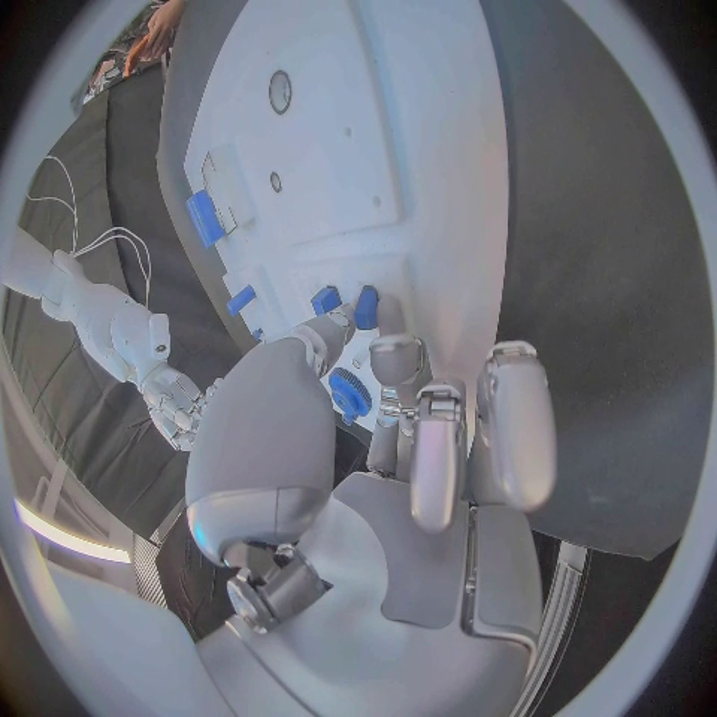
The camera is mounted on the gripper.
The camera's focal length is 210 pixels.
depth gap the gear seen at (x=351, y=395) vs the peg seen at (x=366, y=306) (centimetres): 10.4
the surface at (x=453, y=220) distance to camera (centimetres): 7.9
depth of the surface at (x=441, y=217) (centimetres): 8.1
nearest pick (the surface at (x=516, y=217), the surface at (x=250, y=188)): surface at (x=516, y=217)
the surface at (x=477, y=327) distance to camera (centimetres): 10.1
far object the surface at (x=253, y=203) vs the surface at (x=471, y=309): surface at (x=253, y=203)
